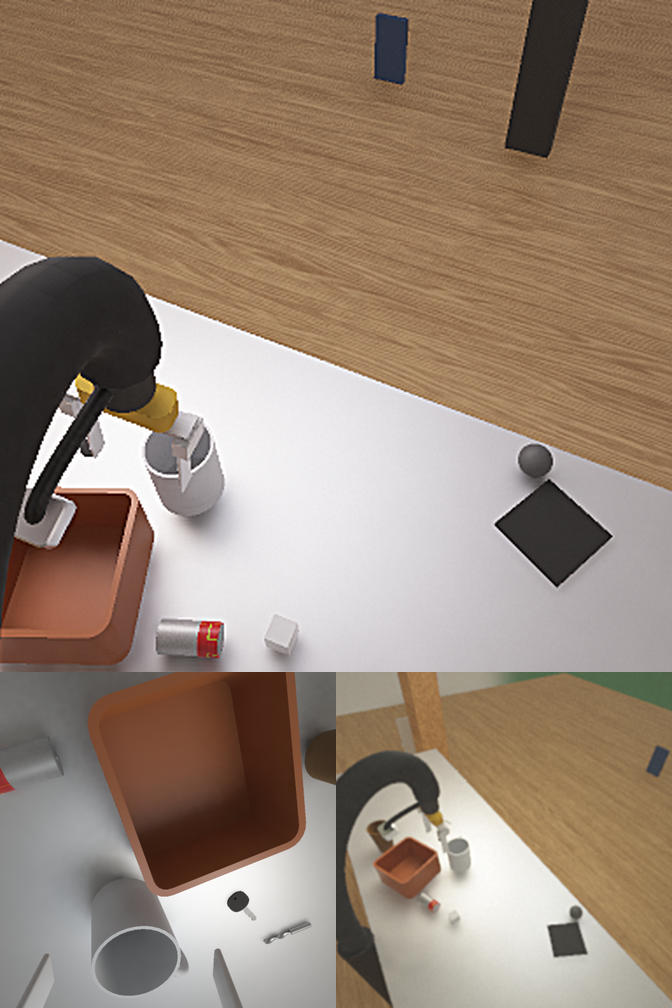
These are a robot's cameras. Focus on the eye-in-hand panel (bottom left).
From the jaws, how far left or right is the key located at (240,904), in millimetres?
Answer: 127 millimetres to the right.
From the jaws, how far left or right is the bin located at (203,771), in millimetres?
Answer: 65 millimetres to the right.
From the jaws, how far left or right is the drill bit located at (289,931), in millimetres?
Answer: 207 millimetres to the right.
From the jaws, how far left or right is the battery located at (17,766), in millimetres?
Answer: 93 millimetres to the left.
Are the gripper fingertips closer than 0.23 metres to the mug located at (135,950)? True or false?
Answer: True.
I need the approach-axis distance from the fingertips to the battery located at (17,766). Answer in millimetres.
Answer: Close to 101 millimetres.
